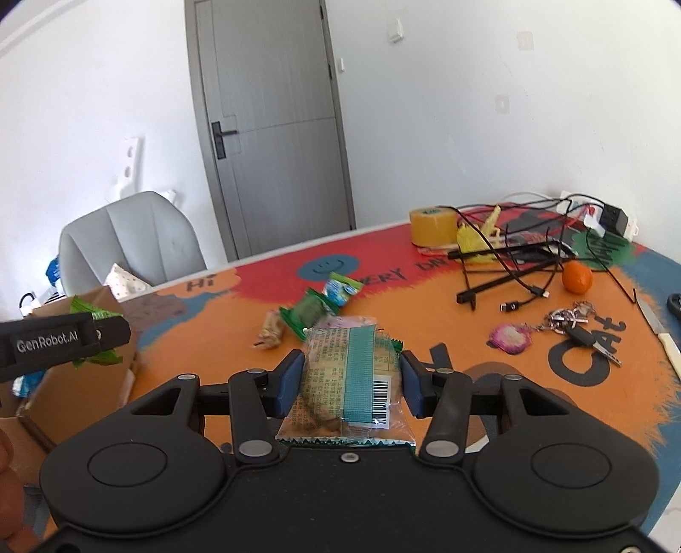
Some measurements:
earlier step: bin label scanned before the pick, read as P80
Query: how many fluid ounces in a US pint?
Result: There are 16 US fluid ounces in a US pint.
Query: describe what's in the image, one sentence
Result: A black gripper holds a clear packet over a colourfully painted table scattered with small wrapped items, cables, keys and an orange fruit, with a grey chair and a door behind.
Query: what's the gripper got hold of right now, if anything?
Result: It's holding a clear plastic packet with a teal strip and a barcode.
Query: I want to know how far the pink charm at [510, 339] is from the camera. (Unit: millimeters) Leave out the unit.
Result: 275
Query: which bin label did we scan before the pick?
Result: The bin label was P80.
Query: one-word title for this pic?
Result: Tabletop
